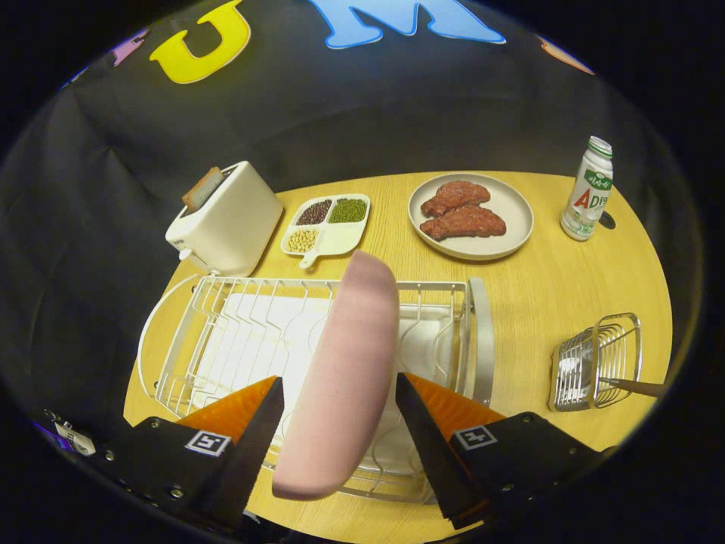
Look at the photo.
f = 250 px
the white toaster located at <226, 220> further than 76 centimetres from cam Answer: Nope
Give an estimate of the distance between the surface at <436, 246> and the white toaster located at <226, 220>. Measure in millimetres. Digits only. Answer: 324
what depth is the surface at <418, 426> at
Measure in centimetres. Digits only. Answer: 9.5
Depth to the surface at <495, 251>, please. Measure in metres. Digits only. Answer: 0.307
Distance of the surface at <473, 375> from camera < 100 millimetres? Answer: Nope
